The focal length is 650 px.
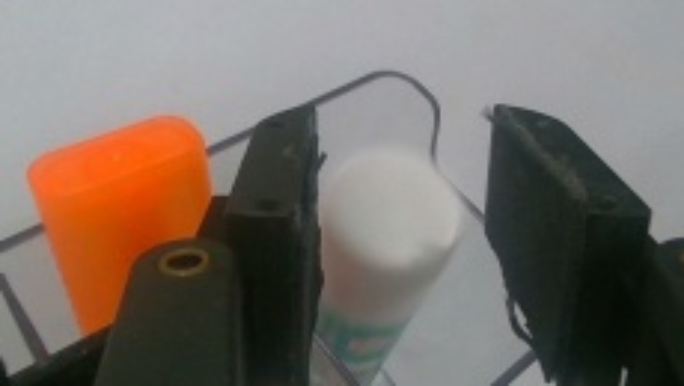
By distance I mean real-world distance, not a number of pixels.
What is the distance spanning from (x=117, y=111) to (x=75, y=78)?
0.079 feet

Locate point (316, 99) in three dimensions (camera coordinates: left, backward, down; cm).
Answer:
(1.1, -26.8, -3.9)

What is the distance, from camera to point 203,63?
26.8cm

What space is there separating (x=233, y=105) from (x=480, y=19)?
14.0cm

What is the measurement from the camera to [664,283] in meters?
0.069

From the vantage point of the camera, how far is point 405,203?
0.319 feet

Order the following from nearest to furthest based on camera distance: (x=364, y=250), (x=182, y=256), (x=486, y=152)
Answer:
(x=182, y=256)
(x=364, y=250)
(x=486, y=152)

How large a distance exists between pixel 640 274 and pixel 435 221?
0.098 ft

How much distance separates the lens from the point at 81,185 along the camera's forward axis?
0.090m

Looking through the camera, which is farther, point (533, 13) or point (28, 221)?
point (533, 13)

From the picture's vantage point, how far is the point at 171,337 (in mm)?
61

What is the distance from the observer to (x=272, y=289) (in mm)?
77

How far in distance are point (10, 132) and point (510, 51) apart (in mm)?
222

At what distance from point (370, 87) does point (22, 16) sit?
0.491 ft

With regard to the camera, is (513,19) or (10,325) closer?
(10,325)

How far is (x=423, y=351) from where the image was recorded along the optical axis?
0.693 ft

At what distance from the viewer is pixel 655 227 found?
0.854 ft

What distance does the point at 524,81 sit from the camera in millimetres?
300

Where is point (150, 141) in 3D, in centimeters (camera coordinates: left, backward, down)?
(2.9, -9.7, -0.8)

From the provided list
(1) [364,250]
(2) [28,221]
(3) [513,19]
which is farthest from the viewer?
(3) [513,19]

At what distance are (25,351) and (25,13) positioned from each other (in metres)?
0.151

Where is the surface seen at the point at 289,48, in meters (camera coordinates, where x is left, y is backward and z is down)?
(0.023, -0.283, -0.064)

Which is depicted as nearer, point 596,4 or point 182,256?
point 182,256
